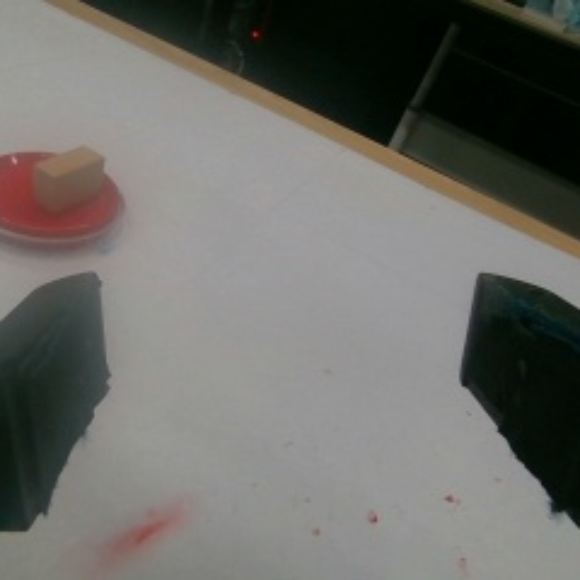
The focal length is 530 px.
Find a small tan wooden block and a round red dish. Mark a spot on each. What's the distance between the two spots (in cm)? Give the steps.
Small tan wooden block: at (71, 172), depth ≈ 25.7 cm
Round red dish: at (3, 206), depth ≈ 26.0 cm
Gap across the image ≈ 3.8 cm
Depth gap = 26.0 − 25.7 = 0.3 cm
Distance = √(gap across the image² + depth gap²) = √(3.8² + 0.3²) = 3.8 cm
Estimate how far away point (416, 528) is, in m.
0.203
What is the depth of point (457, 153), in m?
1.677
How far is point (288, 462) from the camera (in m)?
0.209
